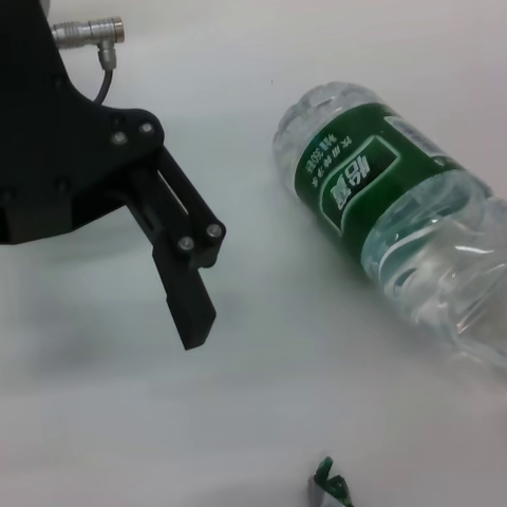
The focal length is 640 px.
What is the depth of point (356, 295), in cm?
29.7
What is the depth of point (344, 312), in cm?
29.2
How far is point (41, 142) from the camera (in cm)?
18.9
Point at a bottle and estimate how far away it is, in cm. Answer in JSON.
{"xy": [401, 242], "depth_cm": 25.7}
